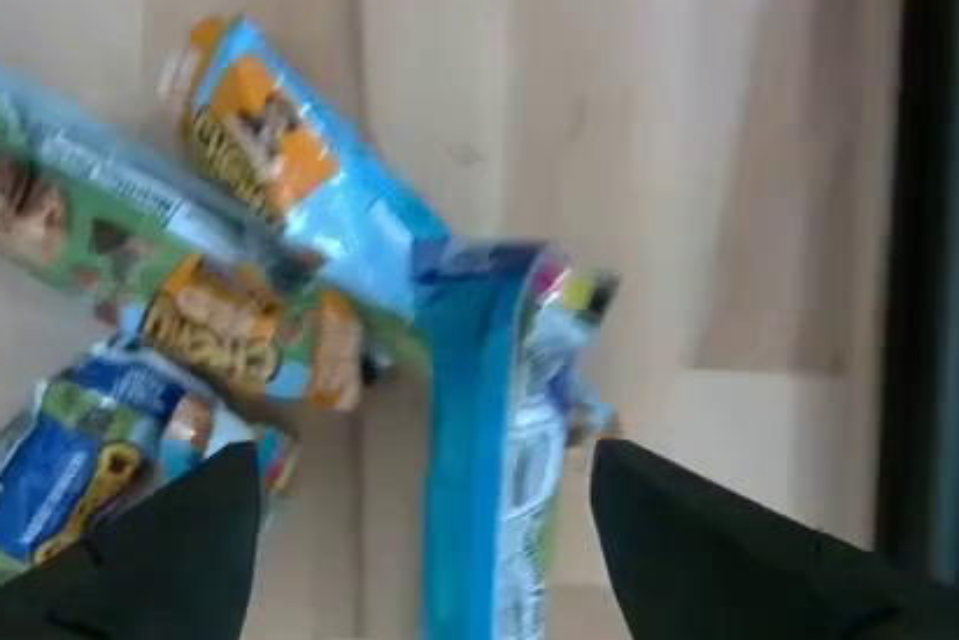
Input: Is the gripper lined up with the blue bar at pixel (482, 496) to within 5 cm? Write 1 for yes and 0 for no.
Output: 1
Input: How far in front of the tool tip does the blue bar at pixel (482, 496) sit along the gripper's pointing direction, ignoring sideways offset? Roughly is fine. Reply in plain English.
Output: For the fingertips to be even with the blue bar at pixel (482, 496), the arm must advance 1 in.
